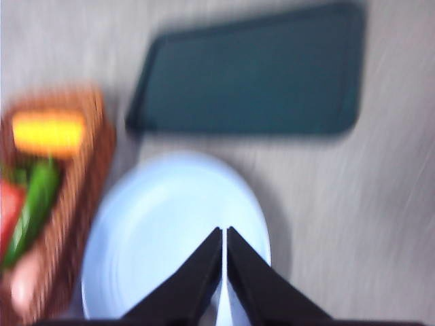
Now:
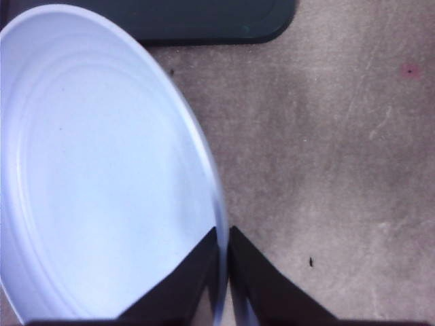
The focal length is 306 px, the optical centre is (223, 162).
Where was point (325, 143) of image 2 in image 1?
[390, 225]
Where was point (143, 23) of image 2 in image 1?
[236, 122]
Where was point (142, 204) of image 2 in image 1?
hidden
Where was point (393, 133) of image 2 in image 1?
out of view
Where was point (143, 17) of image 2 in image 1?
[236, 118]
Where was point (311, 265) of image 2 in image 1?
out of view
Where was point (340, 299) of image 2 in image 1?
out of view
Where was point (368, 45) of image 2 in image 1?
[426, 143]
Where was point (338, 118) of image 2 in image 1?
[401, 204]
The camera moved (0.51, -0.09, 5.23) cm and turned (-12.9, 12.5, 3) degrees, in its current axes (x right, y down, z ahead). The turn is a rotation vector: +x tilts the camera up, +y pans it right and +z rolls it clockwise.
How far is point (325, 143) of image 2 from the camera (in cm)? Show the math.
Match in image 1: (390, 225)
Lens distortion: small
With the camera's turn undone = (390, 225) rotated by (12.9, -12.5, -3) degrees = (310, 146)
Shift in x = 310 - 325 = -15 px
Pixels from centre = 310 - 223 = 87 px
Depth = (focal length × move right - pixels from centre × move ahead) / shift = (306 × 0.51 - 87 × 5.23) / (-15) = (156.06 - 455.01) / (-15) = -298.95 / (-15) = 19.9 cm
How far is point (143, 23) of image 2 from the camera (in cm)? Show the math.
Match in image 1: (236, 122)
Lens distortion: small
With the camera's turn undone = (236, 122) rotated by (12.9, -12.5, -3) degrees = (163, 48)
Shift in y = 48 - 23 = 25 px
Pixels from centre = 48 - 162 = -114 px
Depth = (focal length × move down - pixels from centre × move ahead) / shift = (306 × (-0.09) - (-114) × 5.23) / 25 = (-27.54 - (-596.22)) / 25 = 568.68 / 25 = 22.7 cm
